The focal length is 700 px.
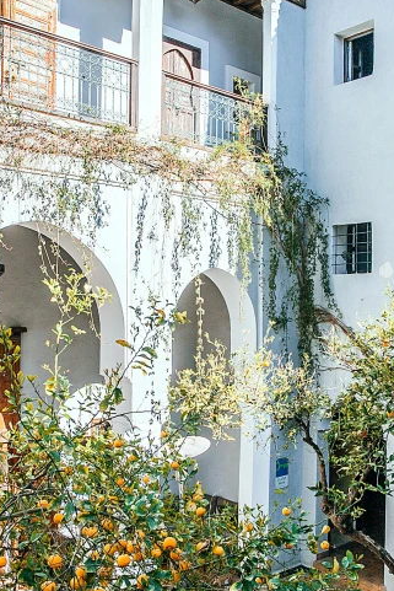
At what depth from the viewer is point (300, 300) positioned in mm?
10189

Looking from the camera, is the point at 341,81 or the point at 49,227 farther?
the point at 341,81

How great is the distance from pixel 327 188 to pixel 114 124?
365cm

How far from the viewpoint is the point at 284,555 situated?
1016cm

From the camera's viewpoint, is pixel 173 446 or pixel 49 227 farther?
pixel 49 227

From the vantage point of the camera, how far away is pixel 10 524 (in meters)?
2.75

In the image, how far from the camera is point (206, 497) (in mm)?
11744

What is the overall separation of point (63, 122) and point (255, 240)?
331 cm

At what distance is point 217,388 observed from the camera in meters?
8.35

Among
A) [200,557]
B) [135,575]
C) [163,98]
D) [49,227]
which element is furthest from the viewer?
[163,98]

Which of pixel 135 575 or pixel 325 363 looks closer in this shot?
pixel 135 575

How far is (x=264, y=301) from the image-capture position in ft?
32.4

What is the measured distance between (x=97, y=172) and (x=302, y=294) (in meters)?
3.80

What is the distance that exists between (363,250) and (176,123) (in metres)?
3.19

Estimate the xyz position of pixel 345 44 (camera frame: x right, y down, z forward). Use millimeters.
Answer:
(2218, -3736, 10356)

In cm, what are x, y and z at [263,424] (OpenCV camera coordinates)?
(79, 153, 824)

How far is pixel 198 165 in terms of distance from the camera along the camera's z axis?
28.8ft

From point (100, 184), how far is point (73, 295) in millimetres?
4581

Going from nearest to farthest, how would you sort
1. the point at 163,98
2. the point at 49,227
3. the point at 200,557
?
the point at 200,557
the point at 49,227
the point at 163,98

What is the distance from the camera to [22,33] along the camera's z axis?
8.66 meters

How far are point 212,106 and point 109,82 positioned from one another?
6.42 feet

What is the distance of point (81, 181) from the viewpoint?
25.3 feet

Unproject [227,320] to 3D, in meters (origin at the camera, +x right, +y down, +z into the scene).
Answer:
(0.52, 0.41, 11.77)
